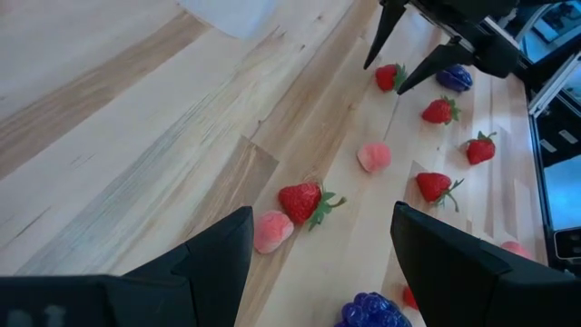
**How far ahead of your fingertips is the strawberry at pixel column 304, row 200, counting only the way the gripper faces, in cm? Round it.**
Looks like 11 centimetres.

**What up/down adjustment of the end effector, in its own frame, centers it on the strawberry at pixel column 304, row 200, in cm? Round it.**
You'd move 5 centimetres down.

